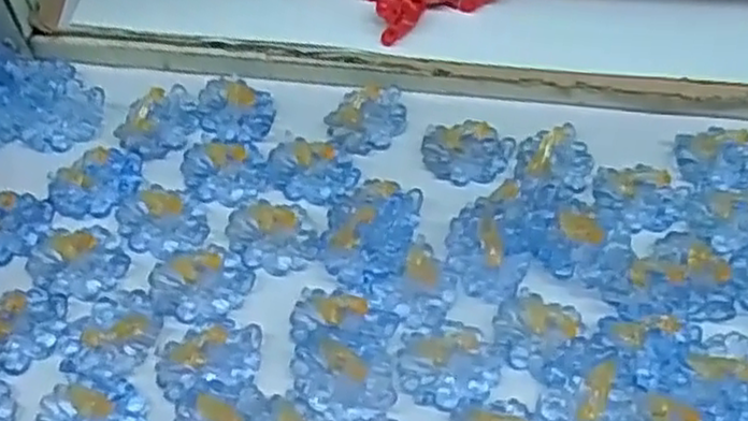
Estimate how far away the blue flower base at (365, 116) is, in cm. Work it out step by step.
Opposite edges: (323, 120), (406, 120)
Real span ≈ 3.5 cm
Apparent span = 406 - 323 = 83 px
Focal length ≈ 780 px
Distance = focal length * real span / apparent span = 780 * 3.5 / 83 = 32.9 cm
